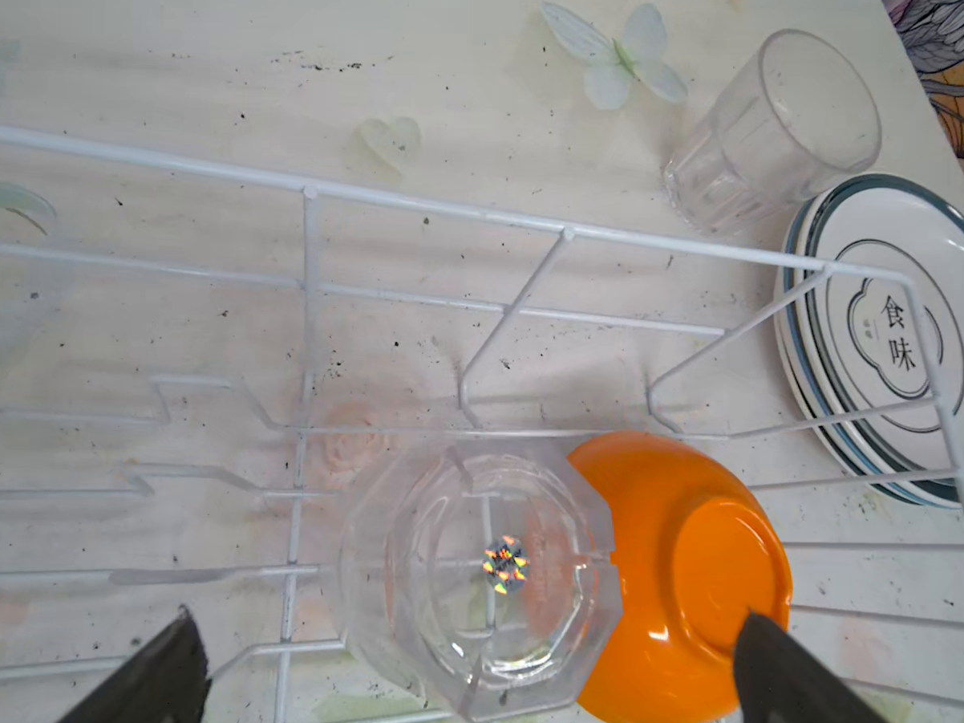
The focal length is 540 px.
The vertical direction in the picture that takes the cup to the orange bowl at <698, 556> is down.
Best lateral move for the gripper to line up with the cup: right.
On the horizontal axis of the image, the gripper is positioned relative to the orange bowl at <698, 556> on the left.
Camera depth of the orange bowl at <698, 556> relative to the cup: closer.
